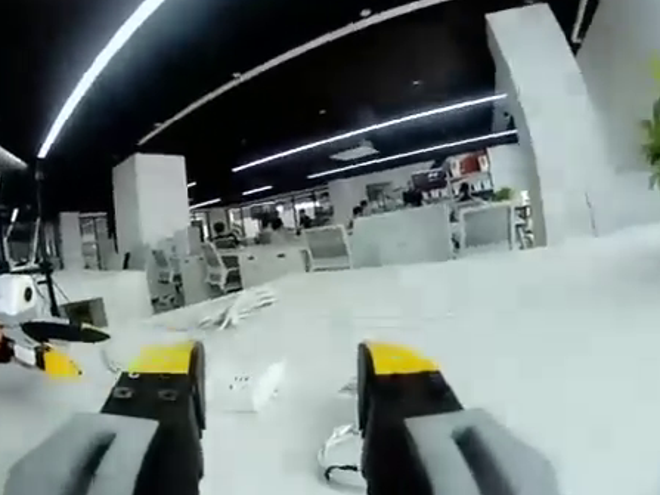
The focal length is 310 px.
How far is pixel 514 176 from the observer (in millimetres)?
4225

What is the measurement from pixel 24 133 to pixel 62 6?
2.502 m

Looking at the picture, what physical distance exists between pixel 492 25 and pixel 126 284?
3.800 meters

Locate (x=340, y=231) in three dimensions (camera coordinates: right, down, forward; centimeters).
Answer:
(8.8, -13.6, 263.2)

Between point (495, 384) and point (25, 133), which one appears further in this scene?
point (25, 133)

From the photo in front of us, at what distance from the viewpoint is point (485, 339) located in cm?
38.8

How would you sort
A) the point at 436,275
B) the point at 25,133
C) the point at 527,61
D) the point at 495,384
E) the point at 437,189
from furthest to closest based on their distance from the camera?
the point at 437,189 > the point at 25,133 > the point at 527,61 > the point at 436,275 > the point at 495,384

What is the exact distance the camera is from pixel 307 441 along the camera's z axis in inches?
9.53

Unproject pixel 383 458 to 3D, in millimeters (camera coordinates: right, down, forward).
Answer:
(18, 61, 75)

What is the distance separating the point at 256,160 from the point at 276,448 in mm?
4917

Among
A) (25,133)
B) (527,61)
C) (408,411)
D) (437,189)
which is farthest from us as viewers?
(437,189)

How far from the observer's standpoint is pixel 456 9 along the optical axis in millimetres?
2095

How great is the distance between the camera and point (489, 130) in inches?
171.27

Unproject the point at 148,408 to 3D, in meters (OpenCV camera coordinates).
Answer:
(-0.046, 0.045, 0.065)

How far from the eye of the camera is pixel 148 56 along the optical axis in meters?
2.216

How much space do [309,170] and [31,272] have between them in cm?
415.1

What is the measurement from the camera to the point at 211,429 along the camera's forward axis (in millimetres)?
260

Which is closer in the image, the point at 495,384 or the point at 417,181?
the point at 495,384

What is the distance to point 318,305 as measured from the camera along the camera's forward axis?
0.751 meters

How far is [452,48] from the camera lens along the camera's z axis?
2729 mm

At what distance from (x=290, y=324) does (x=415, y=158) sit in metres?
4.672

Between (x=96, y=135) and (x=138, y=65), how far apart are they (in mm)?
1706

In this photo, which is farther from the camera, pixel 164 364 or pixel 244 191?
pixel 244 191
